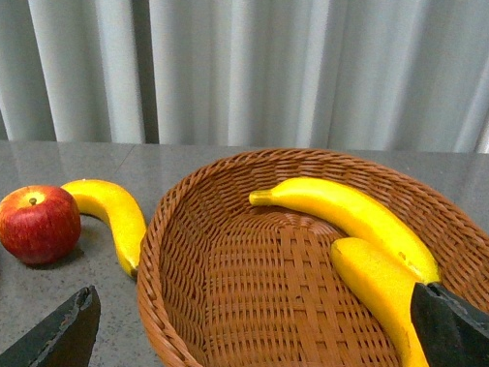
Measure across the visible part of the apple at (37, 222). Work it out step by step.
Actual span ~ 7.1 cm
Endpoints: (30, 186), (46, 263)
Apparent span = sqrt((46 - 30)**2 + (263 - 186)**2) = 79 px
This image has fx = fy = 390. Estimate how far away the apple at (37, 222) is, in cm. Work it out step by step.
Depth = focal length * actual span / apparent span = 390 * 7.1 / 79 = 35.1 cm
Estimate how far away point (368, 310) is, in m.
0.291
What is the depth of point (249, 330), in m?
0.276
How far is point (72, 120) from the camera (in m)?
0.635
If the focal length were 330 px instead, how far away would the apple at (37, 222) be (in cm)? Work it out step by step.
Depth = focal length * actual span / apparent span = 330 * 7.1 / 79 = 29.7 cm
